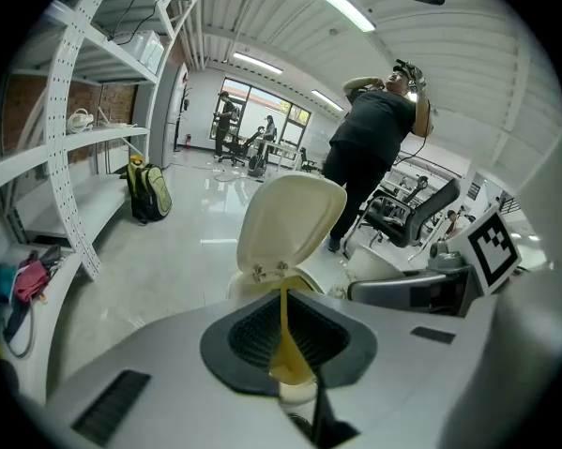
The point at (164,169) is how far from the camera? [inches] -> Its depth is about 64.1 in.
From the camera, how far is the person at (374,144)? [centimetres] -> Somewhere near 71.3 cm.
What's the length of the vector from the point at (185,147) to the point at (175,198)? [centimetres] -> About 362.7 cm, straight-line.
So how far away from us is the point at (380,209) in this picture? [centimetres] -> Depth: 173.6 cm.
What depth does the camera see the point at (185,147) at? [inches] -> About 136.4 in.
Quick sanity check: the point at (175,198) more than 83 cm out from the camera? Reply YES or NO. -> YES
